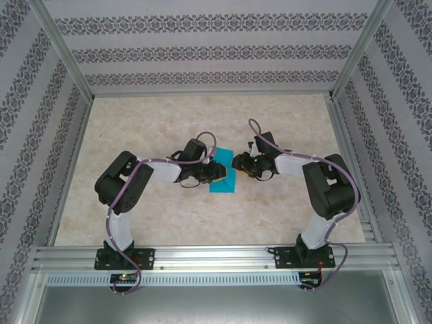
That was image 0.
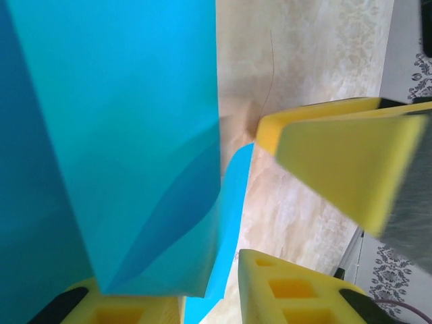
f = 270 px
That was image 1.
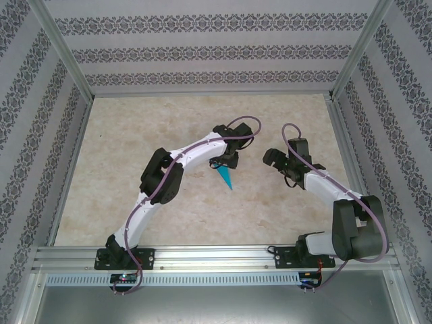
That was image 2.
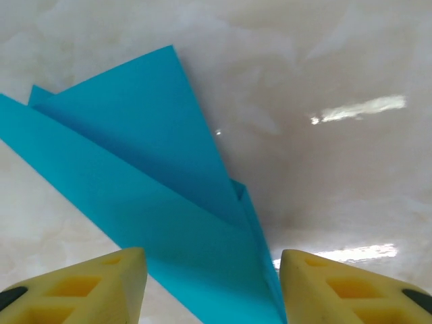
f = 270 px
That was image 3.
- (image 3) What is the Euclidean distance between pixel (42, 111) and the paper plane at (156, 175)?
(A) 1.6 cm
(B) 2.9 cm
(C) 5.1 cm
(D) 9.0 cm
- C
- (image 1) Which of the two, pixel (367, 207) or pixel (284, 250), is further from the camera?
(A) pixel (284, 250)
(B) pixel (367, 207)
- A
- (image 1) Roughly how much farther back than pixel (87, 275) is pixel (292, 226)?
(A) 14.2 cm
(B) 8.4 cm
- A
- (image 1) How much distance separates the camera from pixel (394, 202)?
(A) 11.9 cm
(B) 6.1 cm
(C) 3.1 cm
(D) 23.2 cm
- B
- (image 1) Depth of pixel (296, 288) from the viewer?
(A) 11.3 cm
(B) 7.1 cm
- B
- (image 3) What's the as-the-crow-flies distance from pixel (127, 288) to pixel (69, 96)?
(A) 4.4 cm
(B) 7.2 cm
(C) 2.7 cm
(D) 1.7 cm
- B
